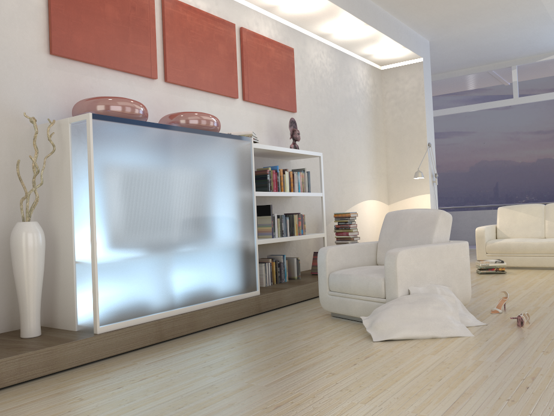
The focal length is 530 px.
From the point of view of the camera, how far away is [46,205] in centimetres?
368

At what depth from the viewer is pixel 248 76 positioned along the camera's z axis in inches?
227

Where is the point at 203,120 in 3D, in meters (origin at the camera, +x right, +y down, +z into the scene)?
(-0.60, -0.72, 4.36)

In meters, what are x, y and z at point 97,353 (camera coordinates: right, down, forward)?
(-1.11, 0.90, 3.33)

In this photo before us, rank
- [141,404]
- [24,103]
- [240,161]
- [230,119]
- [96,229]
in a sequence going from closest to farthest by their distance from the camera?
[141,404] < [96,229] < [24,103] < [240,161] < [230,119]

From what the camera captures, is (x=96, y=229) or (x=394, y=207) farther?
(x=394, y=207)

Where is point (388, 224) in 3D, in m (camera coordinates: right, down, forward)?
(0.98, 0.15, 4.69)

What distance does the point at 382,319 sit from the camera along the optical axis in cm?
358

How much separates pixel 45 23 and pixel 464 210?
13.1m

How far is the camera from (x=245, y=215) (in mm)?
4604

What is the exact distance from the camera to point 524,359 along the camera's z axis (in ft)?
9.56

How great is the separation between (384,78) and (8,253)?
667 centimetres

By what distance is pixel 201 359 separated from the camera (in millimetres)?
3260

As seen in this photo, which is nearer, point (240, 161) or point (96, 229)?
point (96, 229)

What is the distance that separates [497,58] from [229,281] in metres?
7.72

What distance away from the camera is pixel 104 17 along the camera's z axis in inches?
169

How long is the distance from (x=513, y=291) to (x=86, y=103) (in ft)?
13.9

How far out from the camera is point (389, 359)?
120 inches

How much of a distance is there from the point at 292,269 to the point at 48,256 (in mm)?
2698

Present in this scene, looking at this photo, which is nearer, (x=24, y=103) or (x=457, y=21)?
(x=24, y=103)

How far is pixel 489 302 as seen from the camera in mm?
4721

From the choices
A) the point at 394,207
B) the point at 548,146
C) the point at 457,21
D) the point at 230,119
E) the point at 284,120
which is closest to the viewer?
the point at 230,119

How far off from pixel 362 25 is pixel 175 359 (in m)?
5.07
